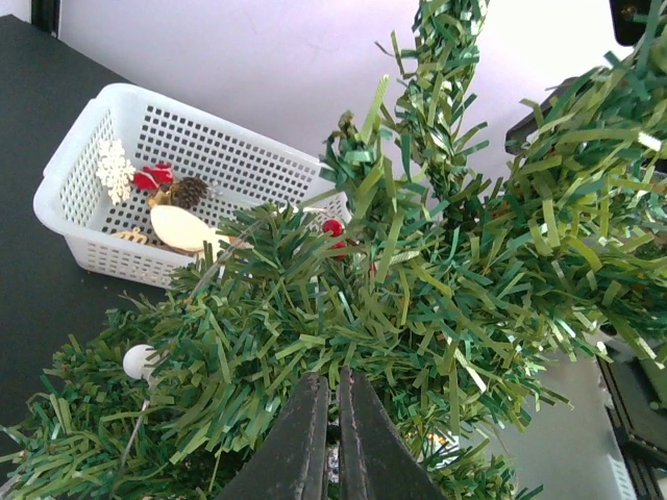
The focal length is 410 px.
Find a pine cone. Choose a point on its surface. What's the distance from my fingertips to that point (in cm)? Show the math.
Where the fingertips would meet: pixel (337, 394), depth ≈ 9.6 cm
Pine cone: pixel (189, 192), depth ≈ 54.9 cm
Forward = object depth − fingertip depth = 54.9 − 9.6 = 45.3 cm
Right of the fingertips ≈ -19.6 cm
Down from the fingertips ≈ -11.4 cm
Distance = √(forward² + right² + down²) = √(45.3² + (-19.6)² + (-11.4)²) = 50.7 cm
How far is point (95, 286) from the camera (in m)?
0.443
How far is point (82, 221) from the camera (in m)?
0.448
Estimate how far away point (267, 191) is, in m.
0.627
